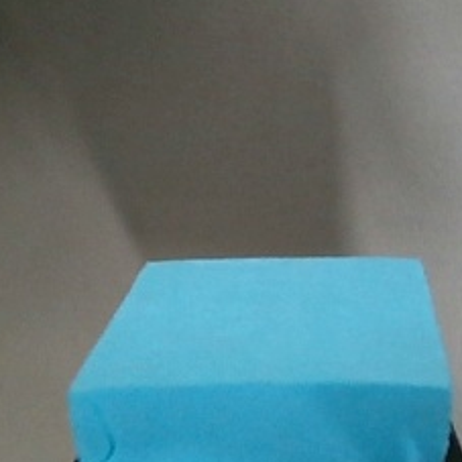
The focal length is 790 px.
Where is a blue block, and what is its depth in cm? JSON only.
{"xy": [259, 401], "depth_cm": 12.0}
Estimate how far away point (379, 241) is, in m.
0.24
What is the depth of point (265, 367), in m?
0.12
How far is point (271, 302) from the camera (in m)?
0.15
